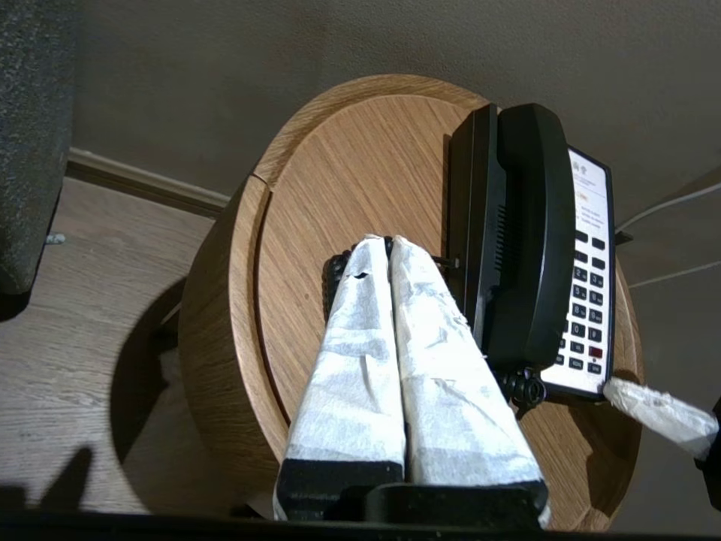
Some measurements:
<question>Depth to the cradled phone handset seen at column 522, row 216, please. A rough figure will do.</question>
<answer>roughly 0.35 m</answer>
